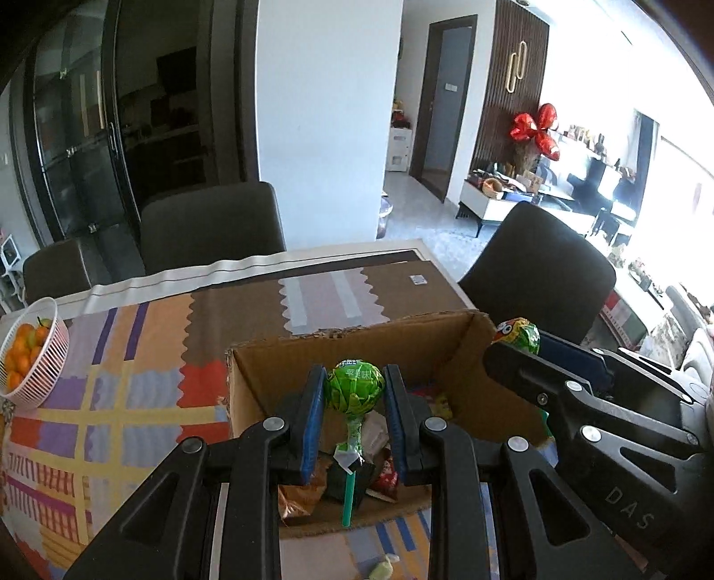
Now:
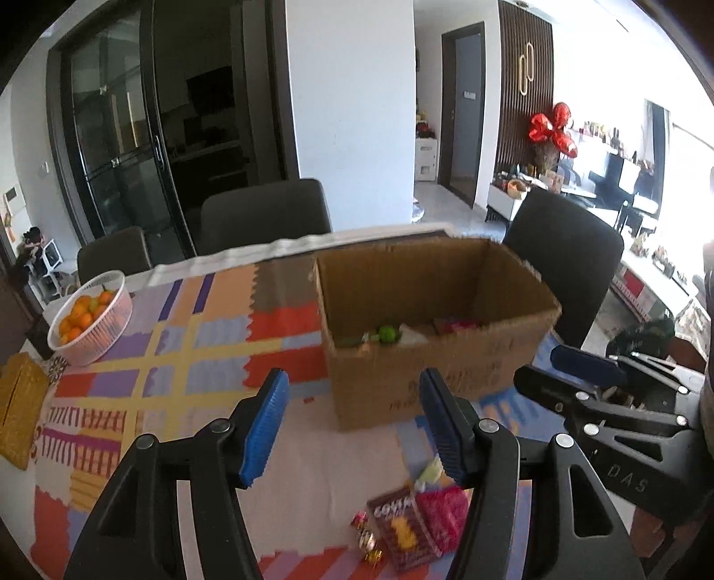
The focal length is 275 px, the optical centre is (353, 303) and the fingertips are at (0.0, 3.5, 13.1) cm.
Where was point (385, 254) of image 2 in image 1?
[329, 342]
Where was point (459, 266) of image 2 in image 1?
[432, 342]
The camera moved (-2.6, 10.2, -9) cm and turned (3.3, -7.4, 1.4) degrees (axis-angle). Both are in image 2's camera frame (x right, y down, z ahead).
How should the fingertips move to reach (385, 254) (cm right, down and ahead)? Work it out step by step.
Match in image 1: (329, 342)
Lens distortion: small
Corrected for the turn = (329, 342) rotated by (-3.3, 7.4, -1.4) degrees = (366, 358)
Shift in y = 358 − 254 = 104 px
Pixels from centre = 358 − 303 = 55 px
Depth = (focal length × move down − pixels from centre × move ahead) / shift = (275 × 10.2 − 55 × (-9)) / 104 = (2805 − (-495)) / 104 = 3300 / 104 = 31.7 cm
Right of the camera = (x − centre x) × depth / focal length = (385 − 353) × 31.7 / 275 = 3.7 cm
Down from the camera = (y − centre y) × depth / focal length = (254 − 303) × 31.7 / 275 = -5.6 cm
Offset = (right, down, depth) − fingertips = (3.7, -5.6, 31.7) − (0.0, 3.5, 13.1) = (3.7, -9.1, 18.6) cm
If I closed now, would that point be between the fingertips? no
